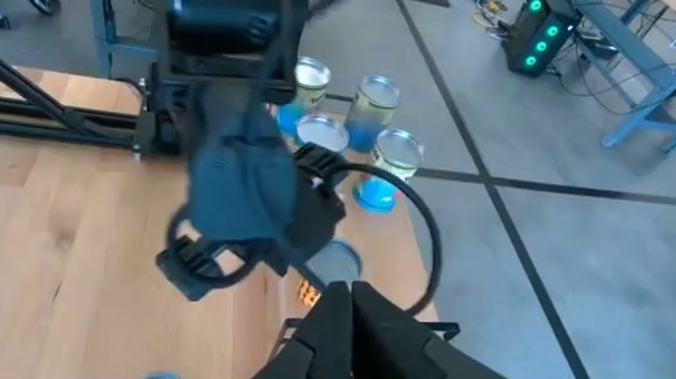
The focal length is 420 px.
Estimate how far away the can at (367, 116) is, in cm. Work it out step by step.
Real span ~ 12.0 cm
Edge pixels: (352, 148), (387, 78)
Apparent span = sqrt((387 - 352)**2 + (148 - 78)**2) = 78 px
Depth = focal length * real span / apparent span = 420 * 12.0 / 78 = 64.6 cm
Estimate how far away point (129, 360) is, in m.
0.541
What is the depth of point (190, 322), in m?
0.592
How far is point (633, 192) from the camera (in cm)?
267.1
